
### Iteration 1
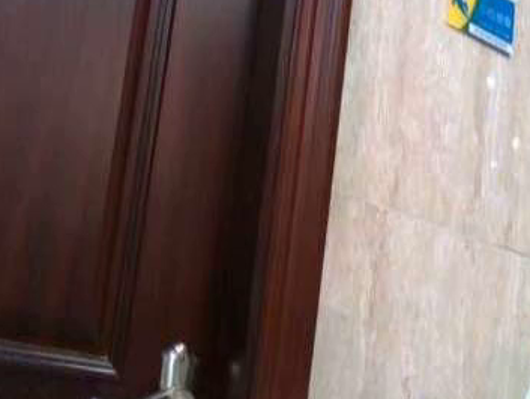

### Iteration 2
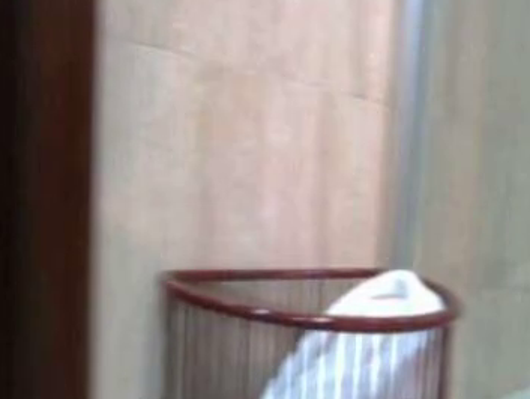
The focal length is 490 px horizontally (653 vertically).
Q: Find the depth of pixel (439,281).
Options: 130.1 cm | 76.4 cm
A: 76.4 cm
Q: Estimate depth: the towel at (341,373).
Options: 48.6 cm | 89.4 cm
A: 48.6 cm
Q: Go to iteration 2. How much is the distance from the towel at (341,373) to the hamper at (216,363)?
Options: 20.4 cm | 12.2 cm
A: 20.4 cm
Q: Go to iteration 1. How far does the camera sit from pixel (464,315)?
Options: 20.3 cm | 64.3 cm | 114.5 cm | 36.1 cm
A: 64.3 cm
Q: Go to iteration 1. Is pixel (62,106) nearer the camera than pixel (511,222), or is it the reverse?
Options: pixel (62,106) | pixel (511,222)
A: pixel (62,106)
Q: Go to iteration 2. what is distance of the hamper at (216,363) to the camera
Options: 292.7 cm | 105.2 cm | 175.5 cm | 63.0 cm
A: 63.0 cm
